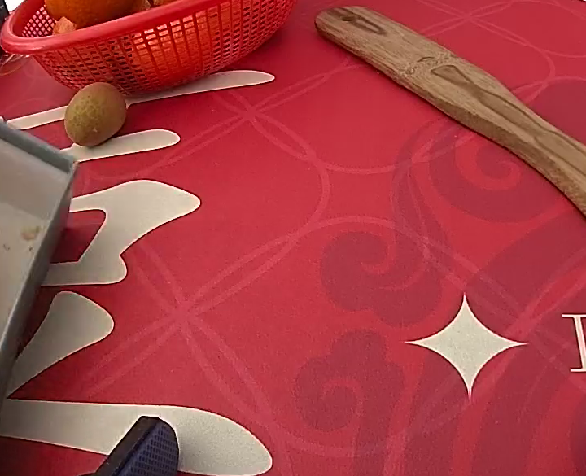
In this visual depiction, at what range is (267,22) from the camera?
213 mm

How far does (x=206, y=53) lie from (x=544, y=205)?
14.9cm

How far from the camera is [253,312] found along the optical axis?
0.454ft

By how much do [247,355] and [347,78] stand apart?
133 mm

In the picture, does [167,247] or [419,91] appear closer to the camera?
[167,247]

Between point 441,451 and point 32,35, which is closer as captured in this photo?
point 441,451

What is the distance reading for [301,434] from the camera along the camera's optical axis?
113 millimetres

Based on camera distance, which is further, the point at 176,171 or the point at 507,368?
the point at 176,171

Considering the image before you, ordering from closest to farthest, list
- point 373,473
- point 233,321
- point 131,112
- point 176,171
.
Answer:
1. point 373,473
2. point 233,321
3. point 176,171
4. point 131,112

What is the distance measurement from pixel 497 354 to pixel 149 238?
4.52 inches

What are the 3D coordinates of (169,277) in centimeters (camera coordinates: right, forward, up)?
(-3.8, 15.2, -1.2)

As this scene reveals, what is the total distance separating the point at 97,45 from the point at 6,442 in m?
0.15

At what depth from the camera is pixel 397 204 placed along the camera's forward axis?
15.7cm

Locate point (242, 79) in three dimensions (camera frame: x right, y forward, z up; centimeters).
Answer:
(-2.5, 22.1, 7.2)

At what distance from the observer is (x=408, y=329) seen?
0.13 metres

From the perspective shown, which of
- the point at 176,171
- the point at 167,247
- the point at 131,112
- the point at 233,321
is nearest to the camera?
the point at 233,321

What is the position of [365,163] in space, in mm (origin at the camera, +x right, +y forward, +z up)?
(25, 172, 26)

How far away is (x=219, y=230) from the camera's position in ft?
0.53

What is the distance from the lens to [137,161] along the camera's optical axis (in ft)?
0.63

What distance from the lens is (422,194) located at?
15.8 centimetres

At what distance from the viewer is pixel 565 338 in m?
0.12

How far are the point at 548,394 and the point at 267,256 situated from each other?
0.292ft

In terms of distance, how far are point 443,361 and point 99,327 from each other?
101mm
